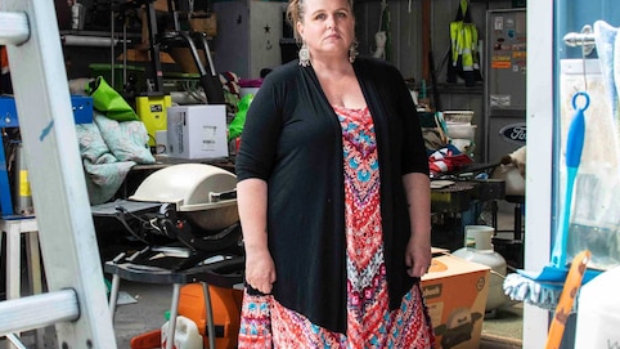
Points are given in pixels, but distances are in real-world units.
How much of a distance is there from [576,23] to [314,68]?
89 centimetres

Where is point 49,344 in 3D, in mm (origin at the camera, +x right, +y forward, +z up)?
(-1323, 4485, -865)

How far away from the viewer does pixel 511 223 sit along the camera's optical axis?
336 inches

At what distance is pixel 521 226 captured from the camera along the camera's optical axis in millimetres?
6442

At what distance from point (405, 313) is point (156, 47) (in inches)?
182

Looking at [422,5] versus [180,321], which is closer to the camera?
[180,321]

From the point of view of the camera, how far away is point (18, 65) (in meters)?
1.19

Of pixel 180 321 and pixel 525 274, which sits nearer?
pixel 525 274

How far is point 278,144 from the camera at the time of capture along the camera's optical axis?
2.81m

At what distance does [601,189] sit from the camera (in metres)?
2.22

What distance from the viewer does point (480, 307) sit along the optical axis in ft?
14.8

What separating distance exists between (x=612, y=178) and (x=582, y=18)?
1.30 feet

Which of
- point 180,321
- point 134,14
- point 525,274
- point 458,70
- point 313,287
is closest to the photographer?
point 525,274

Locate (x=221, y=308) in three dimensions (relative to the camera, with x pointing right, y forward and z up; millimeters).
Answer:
(-418, 4239, -633)

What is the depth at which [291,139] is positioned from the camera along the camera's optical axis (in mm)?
2764

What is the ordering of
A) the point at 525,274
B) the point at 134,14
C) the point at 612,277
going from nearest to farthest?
the point at 612,277 < the point at 525,274 < the point at 134,14

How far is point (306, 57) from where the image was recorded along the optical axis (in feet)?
9.51

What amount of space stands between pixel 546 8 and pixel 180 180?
2.01m

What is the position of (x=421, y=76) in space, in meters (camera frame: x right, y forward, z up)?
(1.46, 12.01, 1.29)

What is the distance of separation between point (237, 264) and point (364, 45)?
30.6 feet

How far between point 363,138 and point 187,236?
1.09 meters

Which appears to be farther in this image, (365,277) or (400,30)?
(400,30)

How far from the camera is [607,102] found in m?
2.15
